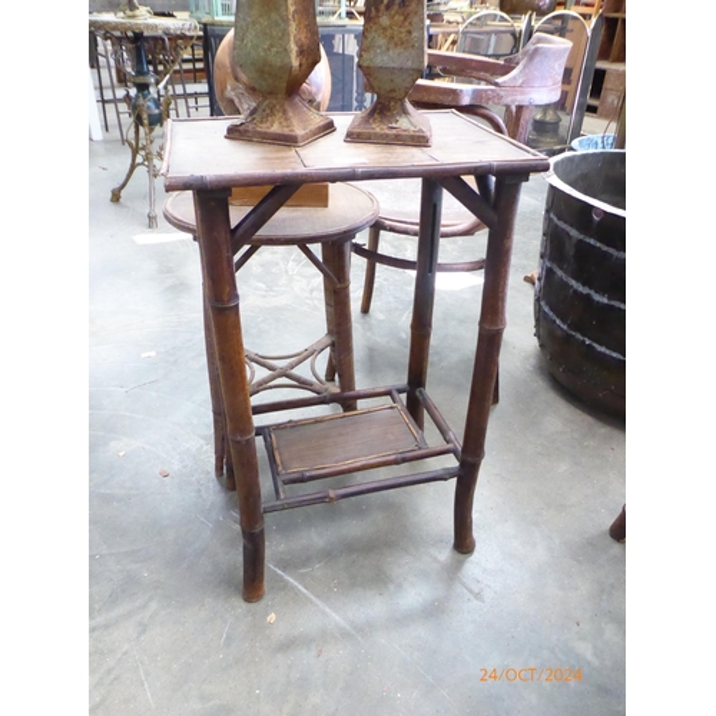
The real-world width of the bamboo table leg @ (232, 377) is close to 0.035 metres.
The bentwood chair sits 1.729 metres from the camera.
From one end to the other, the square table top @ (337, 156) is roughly 0.489 metres.
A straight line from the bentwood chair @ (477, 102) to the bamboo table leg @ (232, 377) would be 0.933 metres long.
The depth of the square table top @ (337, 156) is 1.055 metres.
